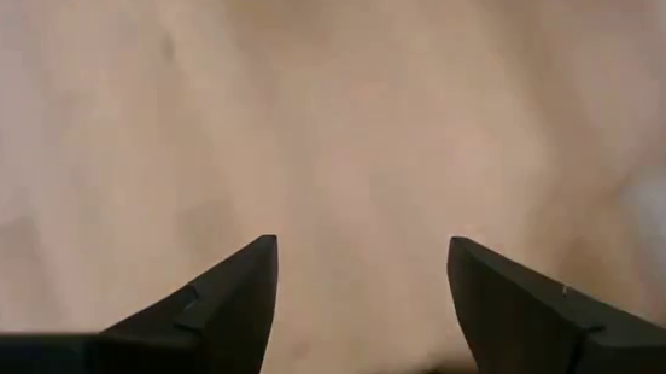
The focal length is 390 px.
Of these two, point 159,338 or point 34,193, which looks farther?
point 34,193

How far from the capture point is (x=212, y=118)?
305 millimetres

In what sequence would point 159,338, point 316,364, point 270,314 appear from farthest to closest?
point 316,364
point 270,314
point 159,338

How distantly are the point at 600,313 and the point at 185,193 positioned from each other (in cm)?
28.0

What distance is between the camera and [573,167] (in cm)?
30.5

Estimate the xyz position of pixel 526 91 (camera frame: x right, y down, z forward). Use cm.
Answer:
(15.5, -7.7, 31.3)

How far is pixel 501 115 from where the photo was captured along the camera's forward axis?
1.015 ft

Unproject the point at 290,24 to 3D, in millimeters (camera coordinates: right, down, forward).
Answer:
(-35, -132, 317)

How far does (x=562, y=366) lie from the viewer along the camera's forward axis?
0.06m

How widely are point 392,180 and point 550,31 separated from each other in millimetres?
181

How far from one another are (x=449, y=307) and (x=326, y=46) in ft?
0.73

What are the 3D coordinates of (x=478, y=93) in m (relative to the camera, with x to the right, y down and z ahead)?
(0.116, -0.074, 0.311)

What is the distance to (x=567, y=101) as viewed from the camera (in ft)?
1.02

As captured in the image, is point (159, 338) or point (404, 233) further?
point (404, 233)

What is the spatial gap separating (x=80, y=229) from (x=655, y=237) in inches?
16.38

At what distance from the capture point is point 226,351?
2.55 inches

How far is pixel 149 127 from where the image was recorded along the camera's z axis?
0.30 meters

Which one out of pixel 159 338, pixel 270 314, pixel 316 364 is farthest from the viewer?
pixel 316 364

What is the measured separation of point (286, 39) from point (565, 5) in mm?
232

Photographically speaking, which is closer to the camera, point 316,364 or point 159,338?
point 159,338

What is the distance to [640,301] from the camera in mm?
293

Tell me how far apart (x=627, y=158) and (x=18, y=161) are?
0.48 meters

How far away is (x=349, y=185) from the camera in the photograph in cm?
29.9
